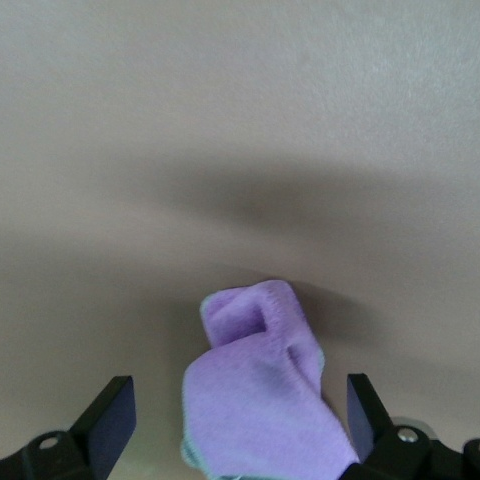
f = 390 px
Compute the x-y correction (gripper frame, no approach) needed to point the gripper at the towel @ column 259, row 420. right: 0.7cm, then down: 5.6cm
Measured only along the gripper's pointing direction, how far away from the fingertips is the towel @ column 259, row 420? 6.2cm
